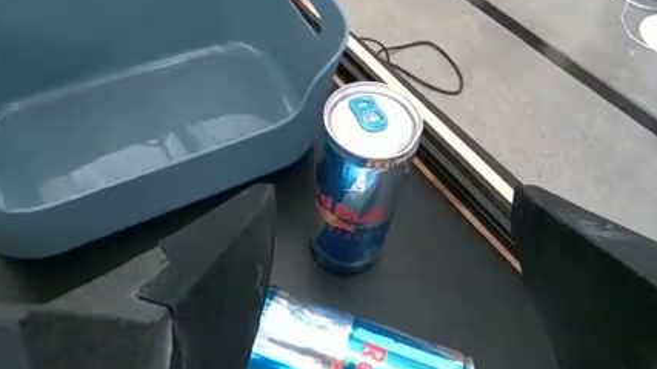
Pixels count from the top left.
- distance from camera to the dark blue can near x=362, y=174: 256 mm
- the dark blue can near x=362, y=174 measured width: 46 mm
- the silver-blue can near x=362, y=359 / the dark blue can near x=362, y=174 distance: 98 mm
